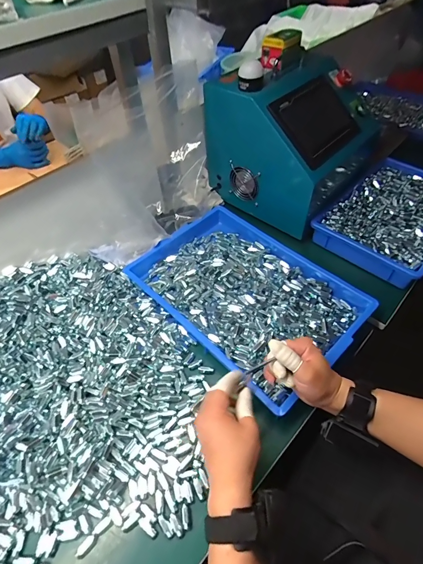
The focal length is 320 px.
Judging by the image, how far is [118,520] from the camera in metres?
0.425

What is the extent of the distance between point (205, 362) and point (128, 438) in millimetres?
172

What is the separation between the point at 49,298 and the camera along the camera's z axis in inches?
24.12

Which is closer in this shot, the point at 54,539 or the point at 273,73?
the point at 54,539

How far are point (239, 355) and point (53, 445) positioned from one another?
317 millimetres

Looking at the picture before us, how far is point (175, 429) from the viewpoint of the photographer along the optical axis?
0.496m

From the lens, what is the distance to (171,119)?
727mm

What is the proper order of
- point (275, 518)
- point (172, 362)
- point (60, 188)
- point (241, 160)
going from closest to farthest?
point (275, 518) < point (172, 362) < point (60, 188) < point (241, 160)

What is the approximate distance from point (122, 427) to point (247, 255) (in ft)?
1.364

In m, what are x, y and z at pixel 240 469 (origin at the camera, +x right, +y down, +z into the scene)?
(0.033, 0.211, 0.355)

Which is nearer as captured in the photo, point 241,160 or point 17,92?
point 241,160

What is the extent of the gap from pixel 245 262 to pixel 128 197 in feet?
0.922

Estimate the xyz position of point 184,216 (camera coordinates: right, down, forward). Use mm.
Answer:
(-64, -157, 758)

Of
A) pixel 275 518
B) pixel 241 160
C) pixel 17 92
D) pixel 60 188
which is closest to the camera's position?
pixel 275 518

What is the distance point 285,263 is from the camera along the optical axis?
26.86 inches

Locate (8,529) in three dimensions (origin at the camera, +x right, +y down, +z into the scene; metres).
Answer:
(-0.267, 0.326, 0.416)

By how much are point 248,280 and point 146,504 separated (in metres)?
0.418

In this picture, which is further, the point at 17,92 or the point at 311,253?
the point at 17,92

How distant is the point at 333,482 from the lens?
49.3cm

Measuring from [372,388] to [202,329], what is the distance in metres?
0.293

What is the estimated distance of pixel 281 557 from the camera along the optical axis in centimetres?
41.5

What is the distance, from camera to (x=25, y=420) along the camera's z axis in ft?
1.612

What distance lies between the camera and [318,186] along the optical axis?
30.94 inches
